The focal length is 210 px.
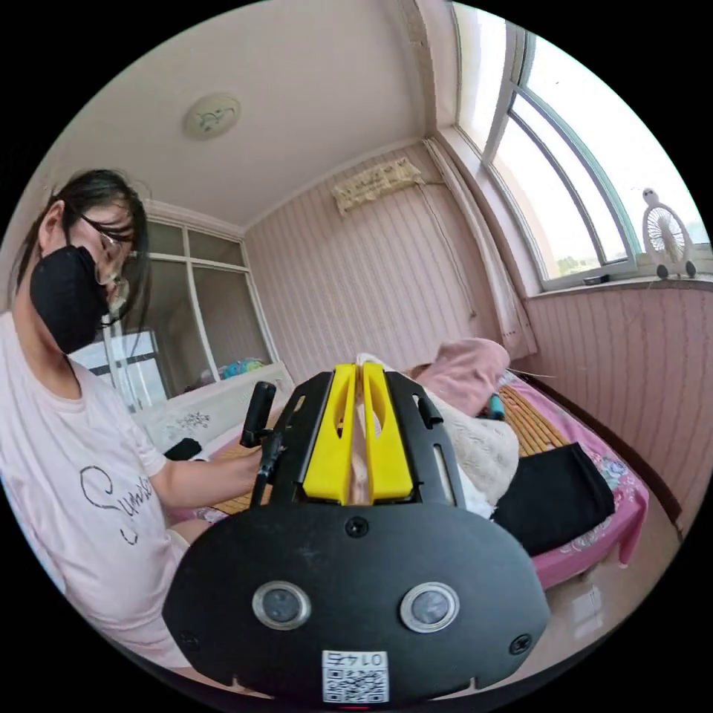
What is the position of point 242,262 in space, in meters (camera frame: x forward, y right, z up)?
(2.856, -1.860, 1.636)

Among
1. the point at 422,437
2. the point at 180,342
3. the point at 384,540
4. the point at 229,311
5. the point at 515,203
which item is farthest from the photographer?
the point at 229,311

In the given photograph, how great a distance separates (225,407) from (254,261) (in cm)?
227.8

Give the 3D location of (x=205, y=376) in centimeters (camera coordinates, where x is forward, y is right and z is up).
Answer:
(205.1, -176.5, -14.3)

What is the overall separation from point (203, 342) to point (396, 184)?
2.890 m

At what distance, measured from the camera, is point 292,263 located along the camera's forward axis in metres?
2.651

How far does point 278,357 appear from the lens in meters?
2.999

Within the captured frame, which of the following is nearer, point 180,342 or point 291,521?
point 291,521

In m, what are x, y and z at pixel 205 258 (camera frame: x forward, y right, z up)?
(2.227, -2.110, 1.465)

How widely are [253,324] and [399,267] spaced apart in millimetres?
2229

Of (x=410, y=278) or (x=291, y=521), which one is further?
(x=410, y=278)

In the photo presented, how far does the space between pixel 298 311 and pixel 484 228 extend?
99.89 inches

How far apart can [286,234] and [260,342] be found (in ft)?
5.441

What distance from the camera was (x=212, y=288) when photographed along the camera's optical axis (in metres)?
2.348

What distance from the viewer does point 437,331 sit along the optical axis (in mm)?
2292

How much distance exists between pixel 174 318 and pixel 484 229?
11.981ft

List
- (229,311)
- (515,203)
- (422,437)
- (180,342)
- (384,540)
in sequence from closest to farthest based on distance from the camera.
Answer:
(384,540) < (422,437) < (515,203) < (180,342) < (229,311)

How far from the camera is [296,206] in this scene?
2447mm

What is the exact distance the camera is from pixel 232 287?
8.741 feet

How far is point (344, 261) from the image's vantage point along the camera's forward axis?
2441mm

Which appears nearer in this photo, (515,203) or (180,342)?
(515,203)

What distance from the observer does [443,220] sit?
2.000 meters

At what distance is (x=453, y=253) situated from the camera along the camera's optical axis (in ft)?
6.752
